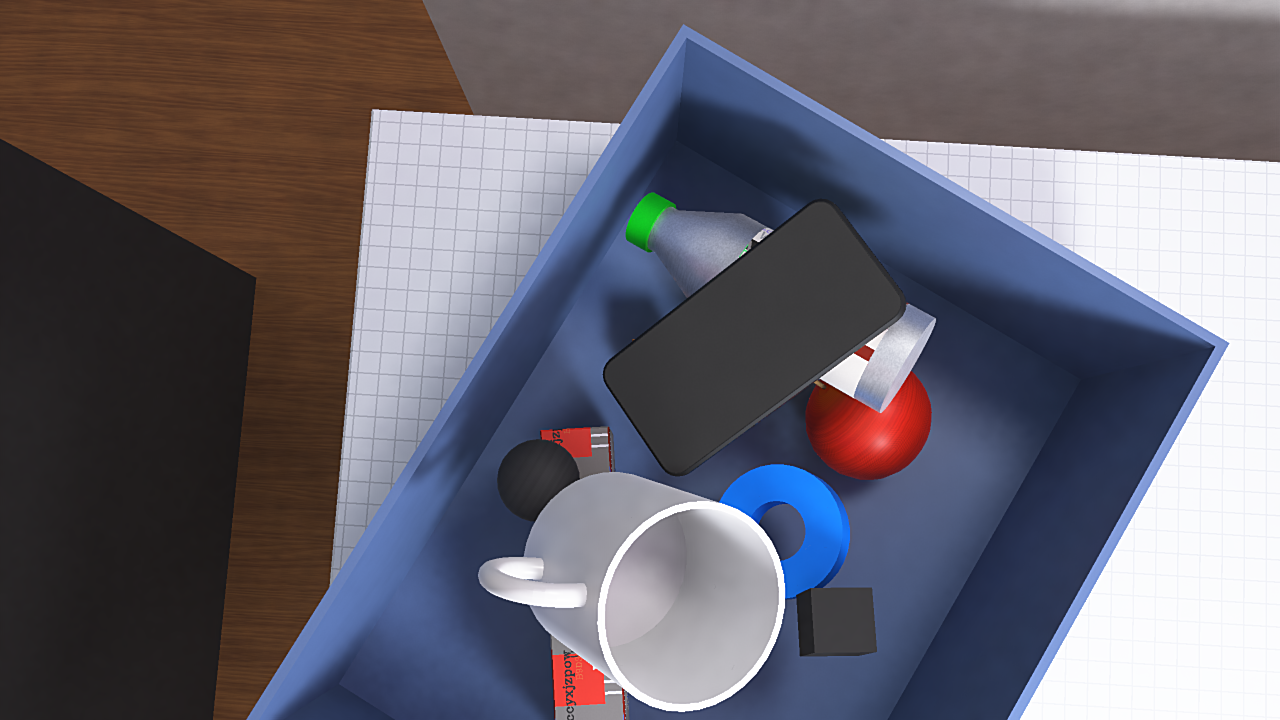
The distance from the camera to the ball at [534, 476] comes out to 563 millimetres.
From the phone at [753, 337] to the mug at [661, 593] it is 139 millimetres.
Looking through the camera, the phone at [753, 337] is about 572 millimetres away.
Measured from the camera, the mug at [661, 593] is 589 millimetres away.
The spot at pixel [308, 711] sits 614 millimetres from the camera.
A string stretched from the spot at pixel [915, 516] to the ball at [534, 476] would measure 260 millimetres.
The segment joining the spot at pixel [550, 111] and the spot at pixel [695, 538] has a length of 683 millimetres.
